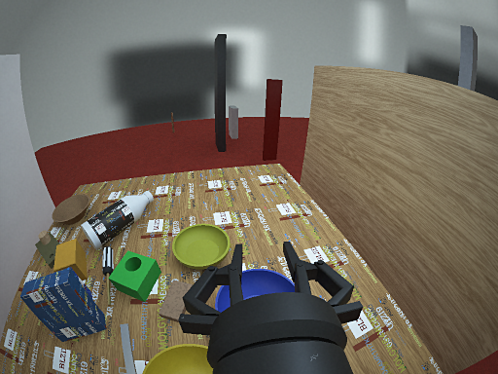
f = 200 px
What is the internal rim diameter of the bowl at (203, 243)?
around 9.4 cm
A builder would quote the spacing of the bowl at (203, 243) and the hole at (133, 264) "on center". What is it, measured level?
around 12.3 cm
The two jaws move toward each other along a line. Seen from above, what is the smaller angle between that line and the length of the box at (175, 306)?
around 81°
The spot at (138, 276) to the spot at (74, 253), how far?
around 14.3 cm
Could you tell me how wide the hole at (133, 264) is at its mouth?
around 3.0 cm
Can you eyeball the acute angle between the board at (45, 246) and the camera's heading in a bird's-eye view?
around 72°
